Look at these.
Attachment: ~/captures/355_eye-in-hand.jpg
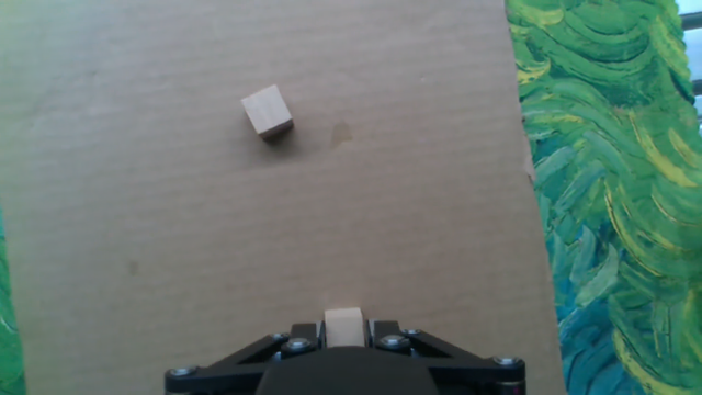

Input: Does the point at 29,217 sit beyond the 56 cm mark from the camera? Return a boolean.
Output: False
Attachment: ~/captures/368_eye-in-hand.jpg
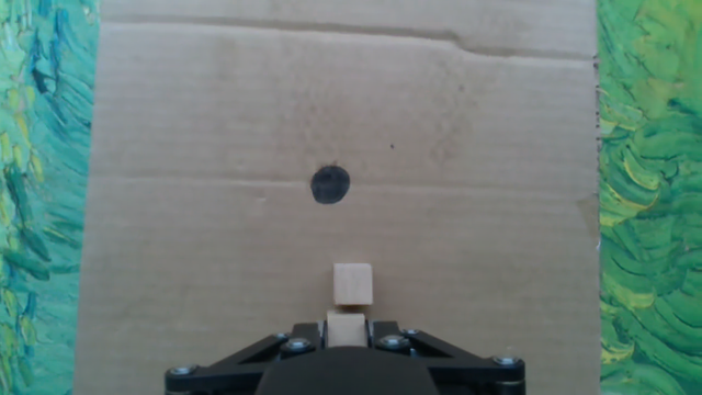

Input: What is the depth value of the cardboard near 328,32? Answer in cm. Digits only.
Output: 28.2
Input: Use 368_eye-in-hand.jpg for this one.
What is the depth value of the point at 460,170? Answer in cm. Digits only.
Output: 28.1
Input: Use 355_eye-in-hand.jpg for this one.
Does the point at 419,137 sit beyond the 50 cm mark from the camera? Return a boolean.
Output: False
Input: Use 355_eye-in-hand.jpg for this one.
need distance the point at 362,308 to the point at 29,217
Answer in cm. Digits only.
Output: 18.5
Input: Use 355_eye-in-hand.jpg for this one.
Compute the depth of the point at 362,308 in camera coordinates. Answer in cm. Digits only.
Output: 27.3
